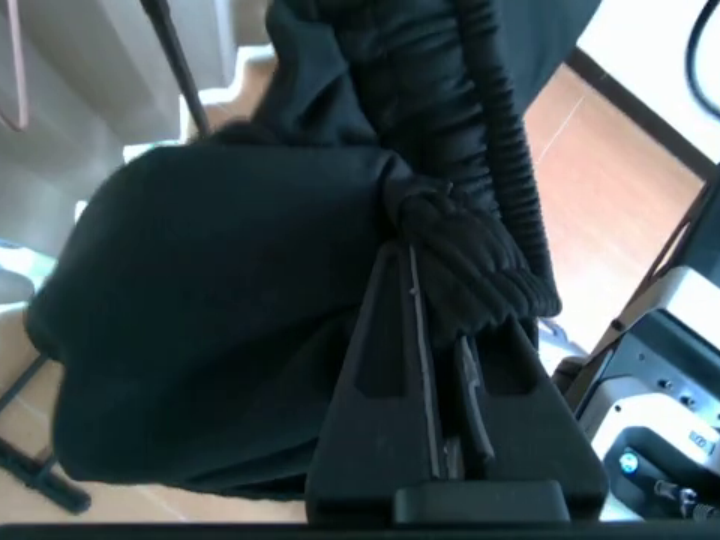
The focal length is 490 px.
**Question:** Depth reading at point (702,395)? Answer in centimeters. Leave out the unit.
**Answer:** 44

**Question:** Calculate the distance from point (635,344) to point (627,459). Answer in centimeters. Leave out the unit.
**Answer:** 11

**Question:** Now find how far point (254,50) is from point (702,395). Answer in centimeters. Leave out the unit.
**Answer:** 131

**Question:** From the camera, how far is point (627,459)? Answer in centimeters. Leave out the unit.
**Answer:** 42

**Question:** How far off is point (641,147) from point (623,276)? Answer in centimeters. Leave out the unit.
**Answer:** 44

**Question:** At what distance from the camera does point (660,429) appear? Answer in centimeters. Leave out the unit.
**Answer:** 42

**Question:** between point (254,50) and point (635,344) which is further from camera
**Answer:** point (254,50)

